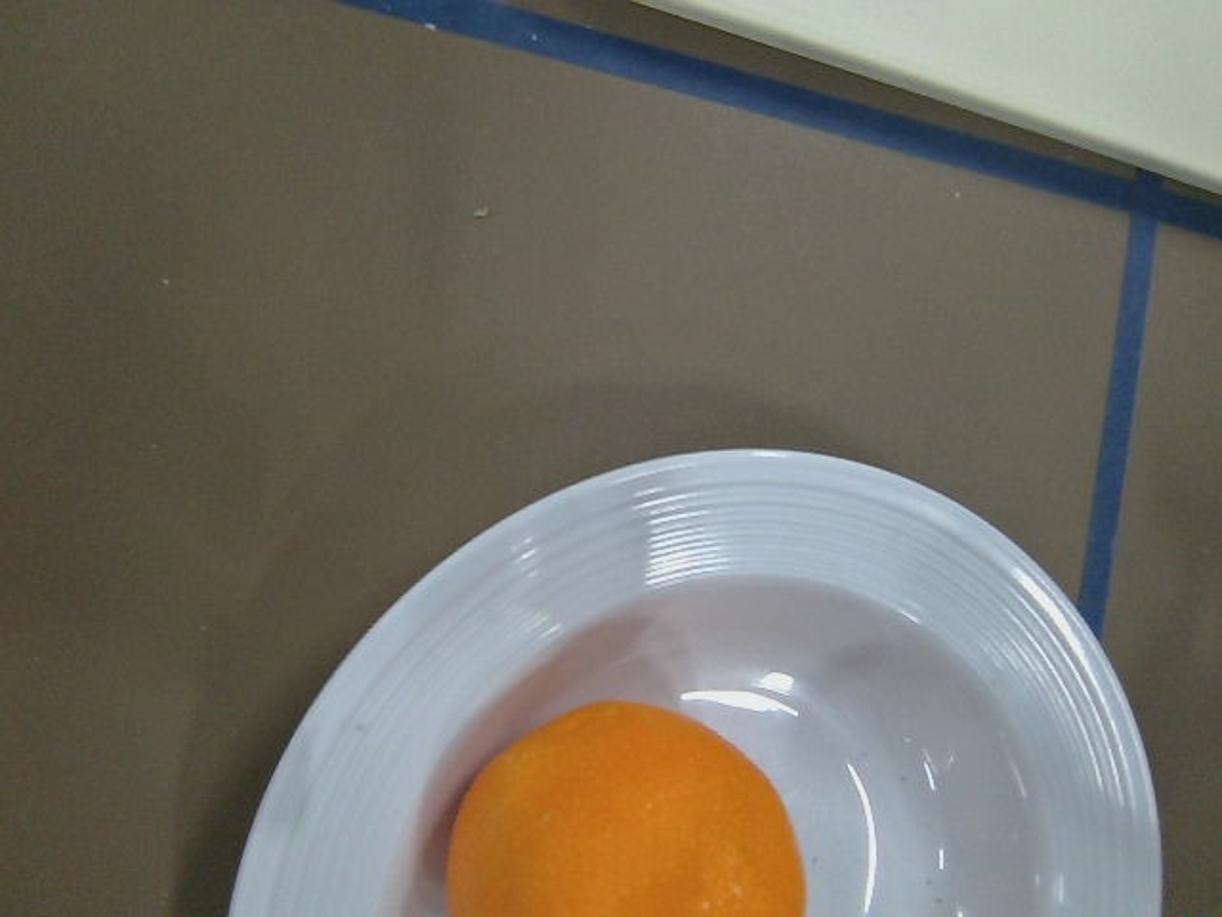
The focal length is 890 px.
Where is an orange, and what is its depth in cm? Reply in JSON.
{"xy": [627, 822], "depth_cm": 17.3}
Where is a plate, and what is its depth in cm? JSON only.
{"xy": [571, 574], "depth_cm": 19.1}
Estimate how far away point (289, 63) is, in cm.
20.5
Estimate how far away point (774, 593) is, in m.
0.209
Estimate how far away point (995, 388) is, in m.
0.253
